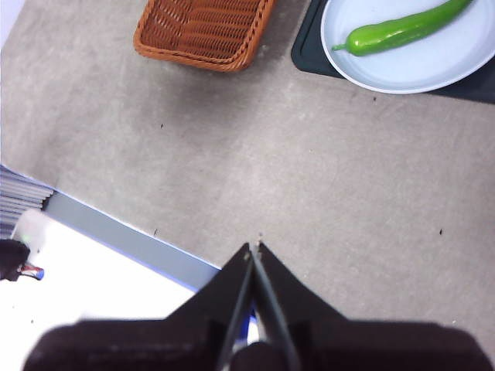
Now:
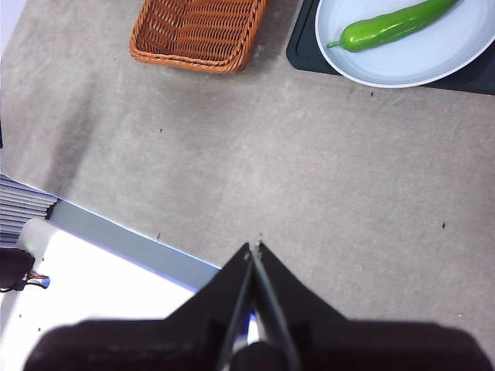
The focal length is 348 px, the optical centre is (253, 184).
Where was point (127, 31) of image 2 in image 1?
[132, 25]
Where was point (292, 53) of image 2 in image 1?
[297, 55]
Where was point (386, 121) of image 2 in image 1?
[387, 126]
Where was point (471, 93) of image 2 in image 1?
[473, 102]
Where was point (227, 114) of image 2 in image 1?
[229, 112]
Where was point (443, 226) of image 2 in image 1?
[440, 232]
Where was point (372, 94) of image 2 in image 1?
[374, 99]
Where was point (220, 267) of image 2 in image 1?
[218, 267]
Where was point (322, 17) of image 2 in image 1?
[328, 19]
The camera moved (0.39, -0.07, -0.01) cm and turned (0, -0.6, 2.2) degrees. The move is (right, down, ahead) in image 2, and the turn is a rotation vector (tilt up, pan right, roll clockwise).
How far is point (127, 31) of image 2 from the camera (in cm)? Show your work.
Same point in image 1: (132, 25)
Lens distortion: small
Without the rotation = (132, 25) rotated by (0, 0.6, -2.2) degrees = (130, 30)
Disparity in x = 130 - 127 = 3 px, too small to triangulate
Estimated depth ≈ 60.5 cm
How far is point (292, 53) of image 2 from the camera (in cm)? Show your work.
Same point in image 1: (297, 55)
Lens distortion: small
Without the rotation = (297, 55) rotated by (0, 0.6, -2.2) degrees = (296, 53)
Disparity in x = 296 - 292 = 4 px, too small to triangulate
Estimated depth ≈ 45.7 cm
